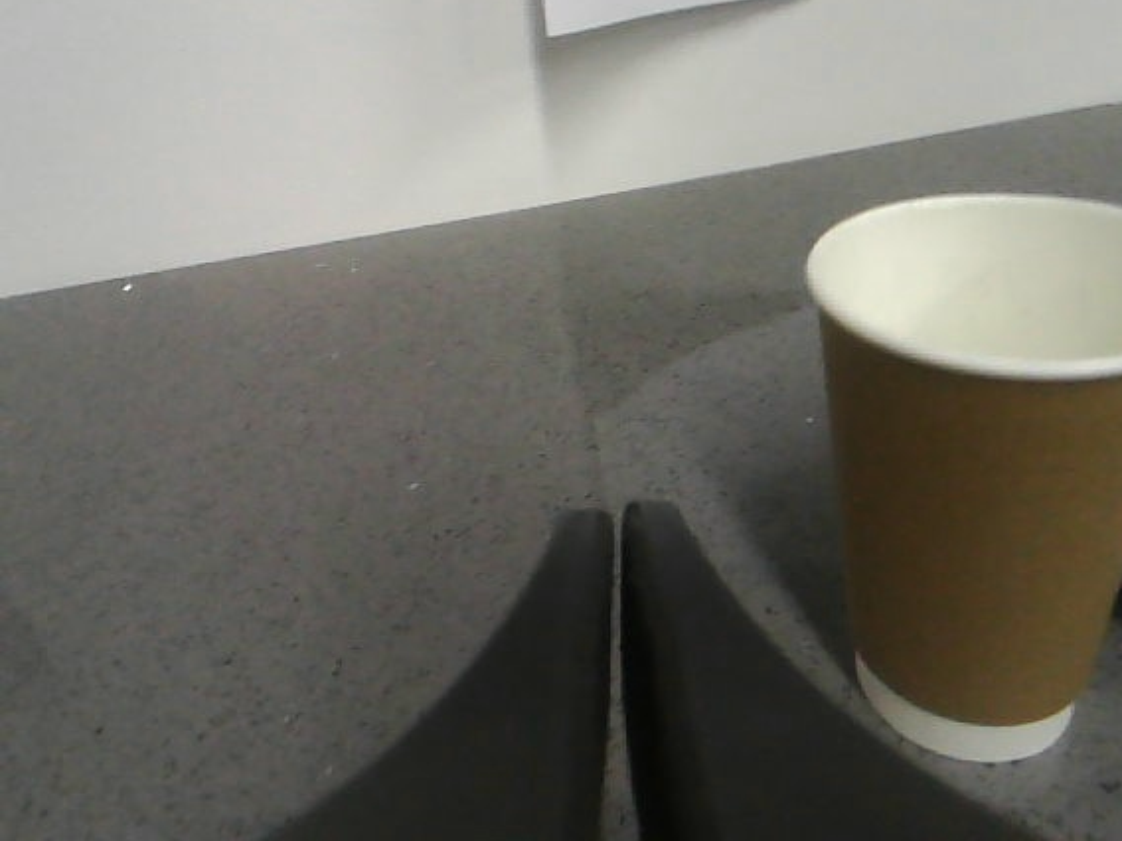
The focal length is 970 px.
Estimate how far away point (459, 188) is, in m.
0.619
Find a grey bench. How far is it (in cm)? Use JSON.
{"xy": [299, 488], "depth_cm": 38.2}
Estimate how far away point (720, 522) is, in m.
0.344
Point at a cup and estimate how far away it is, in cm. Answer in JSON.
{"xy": [1012, 466], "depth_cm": 19.9}
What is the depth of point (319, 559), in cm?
34.3
